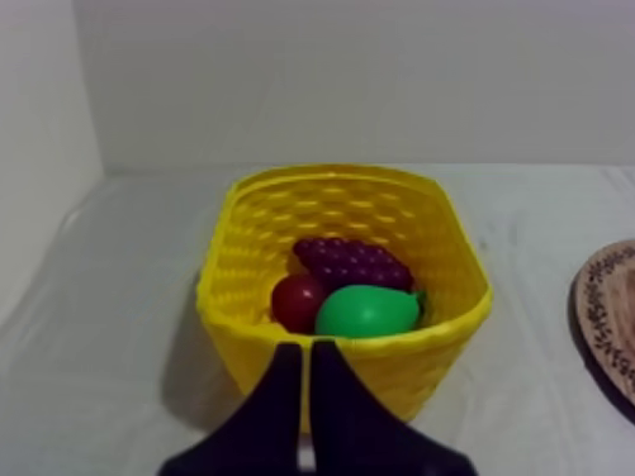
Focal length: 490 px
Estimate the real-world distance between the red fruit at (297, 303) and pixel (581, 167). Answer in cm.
About 51 cm apart.
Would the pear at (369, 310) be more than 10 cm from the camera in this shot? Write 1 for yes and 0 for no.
1
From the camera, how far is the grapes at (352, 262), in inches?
It's roughly 17 in from the lens.
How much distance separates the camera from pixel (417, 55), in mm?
Estimated at 621 mm.
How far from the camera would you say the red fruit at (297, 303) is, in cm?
Maybe 39 cm.
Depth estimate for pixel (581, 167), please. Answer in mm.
About 653 mm from the camera.
